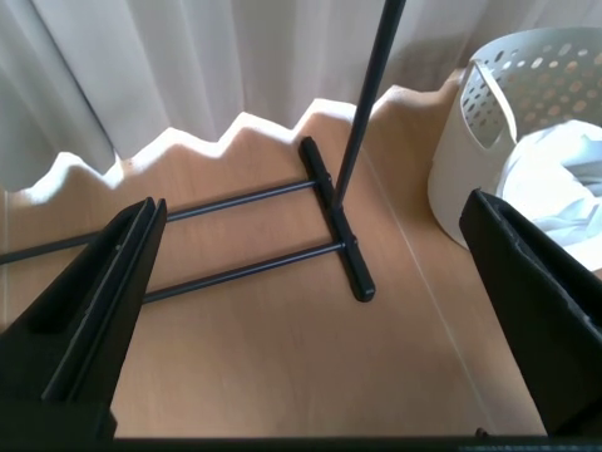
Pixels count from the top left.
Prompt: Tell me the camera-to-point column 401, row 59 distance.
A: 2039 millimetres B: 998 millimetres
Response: B

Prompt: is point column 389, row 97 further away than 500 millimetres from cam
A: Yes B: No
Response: A

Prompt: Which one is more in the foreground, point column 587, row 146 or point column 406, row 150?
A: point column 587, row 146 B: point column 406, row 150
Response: A

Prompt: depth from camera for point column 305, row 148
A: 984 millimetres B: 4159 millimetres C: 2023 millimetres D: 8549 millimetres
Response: A

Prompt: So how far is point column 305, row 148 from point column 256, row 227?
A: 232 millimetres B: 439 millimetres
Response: A

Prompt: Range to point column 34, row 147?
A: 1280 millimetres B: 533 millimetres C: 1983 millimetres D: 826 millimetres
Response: D

